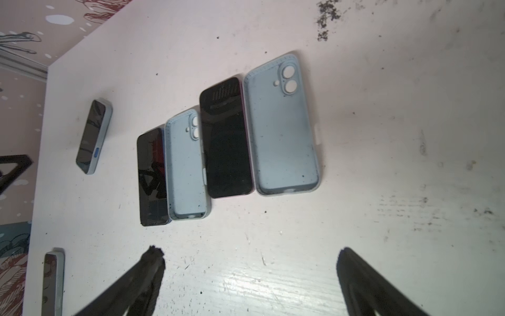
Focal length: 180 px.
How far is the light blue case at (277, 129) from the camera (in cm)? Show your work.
Real size ≈ 15.5 cm
Opposite edges: (265, 64), (290, 192)
Size in pixels = sqrt((290 - 265)^2 + (192 - 64)^2) = 130 px
Distance from the camera = focal length * real size / size in pixels = 180 * 15.5 / 130 = 21.5 cm
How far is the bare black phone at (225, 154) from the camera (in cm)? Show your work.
Real size ≈ 14.7 cm
Opposite edges: (217, 84), (231, 195)
Size in pixels = sqrt((231 - 217)^2 + (195 - 84)^2) = 112 px
Distance from the camera = focal length * real size / size in pixels = 180 * 14.7 / 112 = 23.6 cm
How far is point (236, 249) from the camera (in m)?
0.224
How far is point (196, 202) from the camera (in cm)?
25.8
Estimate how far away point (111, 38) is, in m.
0.414
